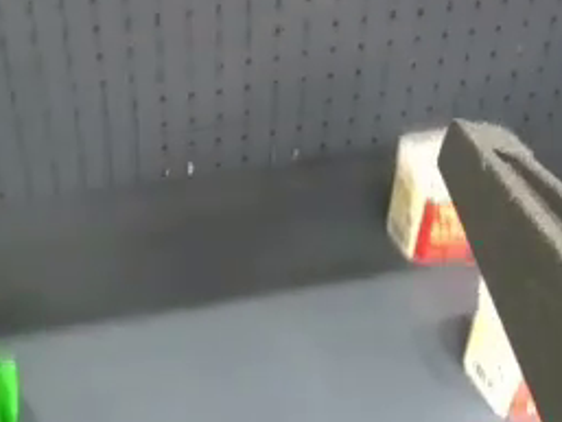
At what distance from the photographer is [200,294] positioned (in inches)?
21.13

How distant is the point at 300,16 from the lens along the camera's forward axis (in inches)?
23.20

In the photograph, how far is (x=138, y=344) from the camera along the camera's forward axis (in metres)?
0.493

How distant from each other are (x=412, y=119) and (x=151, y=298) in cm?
29.2

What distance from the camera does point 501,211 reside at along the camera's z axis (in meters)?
0.117

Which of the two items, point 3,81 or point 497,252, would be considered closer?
point 497,252

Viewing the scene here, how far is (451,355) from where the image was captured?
50.9cm

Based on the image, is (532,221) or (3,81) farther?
(3,81)

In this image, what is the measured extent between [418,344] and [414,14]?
0.271 m

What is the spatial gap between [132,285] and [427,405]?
0.710 feet

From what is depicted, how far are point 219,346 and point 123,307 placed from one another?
78 mm

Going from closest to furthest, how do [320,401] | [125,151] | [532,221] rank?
[532,221], [320,401], [125,151]

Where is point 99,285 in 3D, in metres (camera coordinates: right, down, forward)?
(-0.138, 0.057, 0.535)

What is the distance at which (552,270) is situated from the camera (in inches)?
4.14

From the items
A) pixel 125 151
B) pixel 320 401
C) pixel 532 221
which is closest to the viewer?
pixel 532 221

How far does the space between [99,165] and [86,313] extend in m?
0.153

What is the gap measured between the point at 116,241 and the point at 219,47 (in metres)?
0.180

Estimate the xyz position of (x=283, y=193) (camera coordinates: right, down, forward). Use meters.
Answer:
(-0.001, -0.015, 0.638)

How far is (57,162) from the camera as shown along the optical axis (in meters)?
0.597

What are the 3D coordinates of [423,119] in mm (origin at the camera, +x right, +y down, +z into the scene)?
(121, -82, 676)

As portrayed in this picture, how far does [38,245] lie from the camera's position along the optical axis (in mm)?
567

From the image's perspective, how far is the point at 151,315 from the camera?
20.25 inches

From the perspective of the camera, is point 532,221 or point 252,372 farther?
point 252,372
